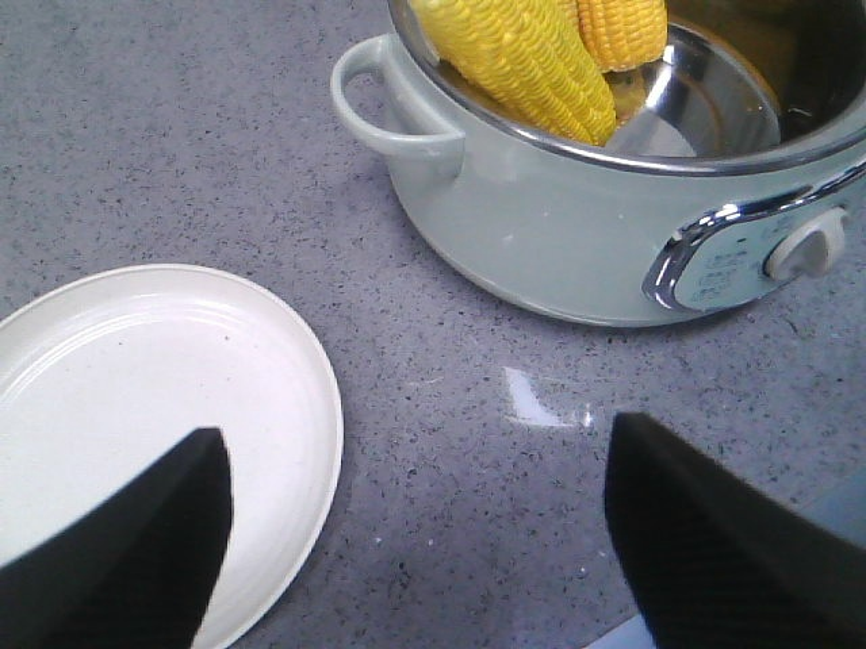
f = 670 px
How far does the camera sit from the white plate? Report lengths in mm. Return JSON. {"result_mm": 340}
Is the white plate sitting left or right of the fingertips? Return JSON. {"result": "left"}
